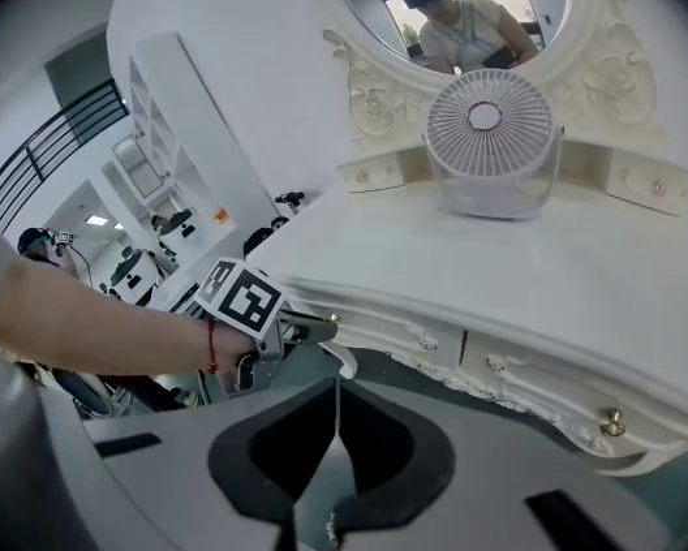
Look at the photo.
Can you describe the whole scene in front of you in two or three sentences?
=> A white, ornately carved dressing table with drawers and a mirror stands on the right, with a small fan on top of it. On the left, a person's arm holds a gripper with a black-and-white marker near one of the drawers. Behind it is a white room with shelves, a black railing and other people.
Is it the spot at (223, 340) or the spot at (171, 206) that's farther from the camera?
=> The spot at (171, 206) is further away.
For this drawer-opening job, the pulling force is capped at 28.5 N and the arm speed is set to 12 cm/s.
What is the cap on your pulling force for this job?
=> My pulling force is capped at 28.5 N.
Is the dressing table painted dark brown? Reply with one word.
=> No
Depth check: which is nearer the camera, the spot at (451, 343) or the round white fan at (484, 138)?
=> The round white fan at (484, 138) is in front.
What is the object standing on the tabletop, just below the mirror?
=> A small white fan
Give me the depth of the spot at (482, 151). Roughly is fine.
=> About 17 centimeters.
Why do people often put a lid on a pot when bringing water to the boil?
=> A lid traps heat and steam, so the water boils sooner.
